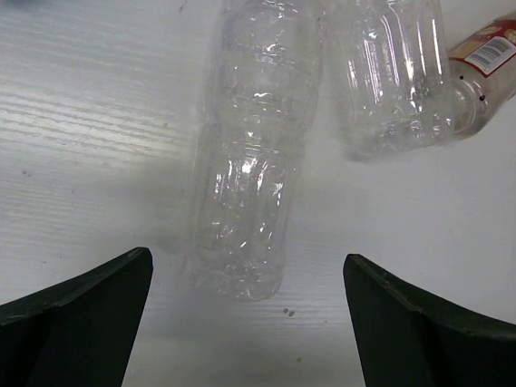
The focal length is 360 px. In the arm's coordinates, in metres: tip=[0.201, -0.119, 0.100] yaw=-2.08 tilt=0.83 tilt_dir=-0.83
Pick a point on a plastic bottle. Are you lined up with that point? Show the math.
Plastic bottle: at (267, 63)
Where the gripper would land if it went straight down: (207, 232)
Error right in the picture ~ 0.039 m
Error up in the picture ~ 0.109 m
Picture right, in the arm's axes = (cos(yaw), sin(yaw)) = (cos(-2.08), sin(-2.08)) = (-0.487, -0.873)
Picture up, in the arm's axes = (-sin(yaw), cos(yaw)) = (0.873, -0.487)
Move = error right * picture right + error up * picture up = 0.039 * (-0.487, -0.873) + 0.109 * (0.873, -0.487) = (0.076, -0.087) m
Target = tip + move = (0.201, -0.119) + (0.076, -0.087) = (0.277, -0.206) m
Distance to move = sqrt(0.076**2 + (-0.087)**2) = 0.116 m
Lined up (within 0.02 m)? 0.116 >= 0.02, so no
